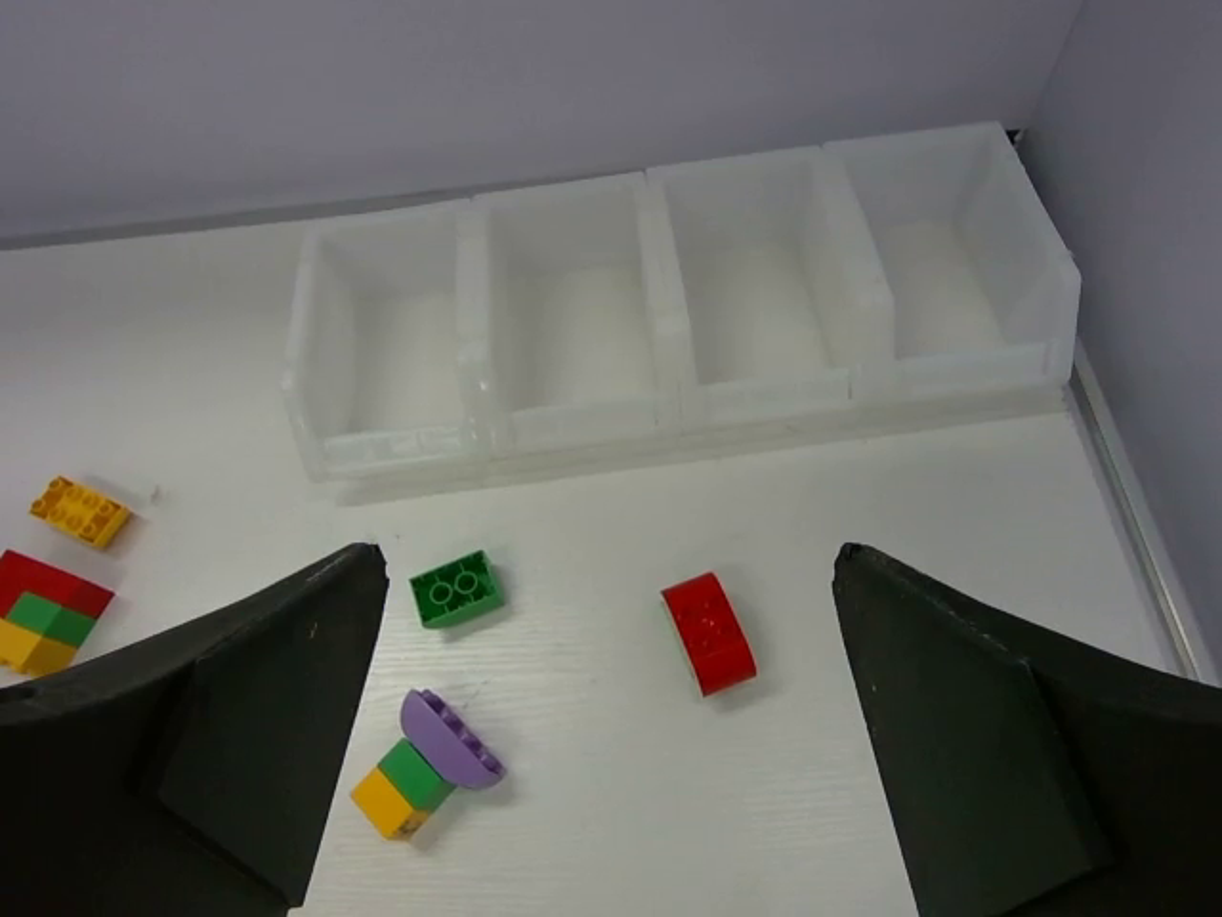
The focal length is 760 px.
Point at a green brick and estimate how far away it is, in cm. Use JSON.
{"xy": [405, 765], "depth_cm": 38.7}
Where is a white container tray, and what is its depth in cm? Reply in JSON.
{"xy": [722, 304], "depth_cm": 54.7}
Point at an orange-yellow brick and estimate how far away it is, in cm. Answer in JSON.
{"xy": [79, 511], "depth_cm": 49.5}
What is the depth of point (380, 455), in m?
0.471
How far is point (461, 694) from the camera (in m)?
0.431
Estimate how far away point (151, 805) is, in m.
0.077
